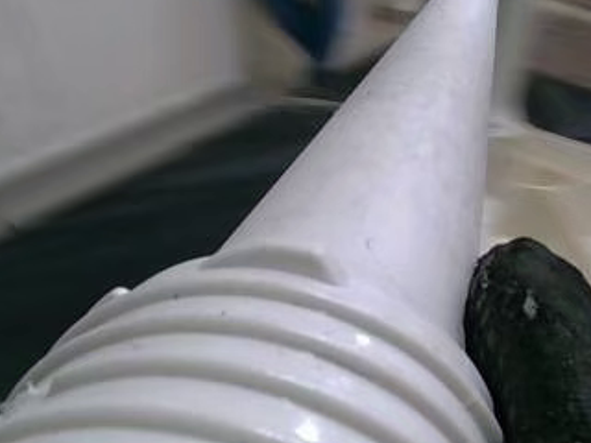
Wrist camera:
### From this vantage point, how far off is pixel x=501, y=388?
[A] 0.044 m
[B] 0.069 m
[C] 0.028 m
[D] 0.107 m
B

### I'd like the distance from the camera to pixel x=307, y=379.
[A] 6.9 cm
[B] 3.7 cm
A

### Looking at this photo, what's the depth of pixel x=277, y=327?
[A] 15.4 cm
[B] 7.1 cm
B

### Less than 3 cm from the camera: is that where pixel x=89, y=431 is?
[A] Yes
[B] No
B

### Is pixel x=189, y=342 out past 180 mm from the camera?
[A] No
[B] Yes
A

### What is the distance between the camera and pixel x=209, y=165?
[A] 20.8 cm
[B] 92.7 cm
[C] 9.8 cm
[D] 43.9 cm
D

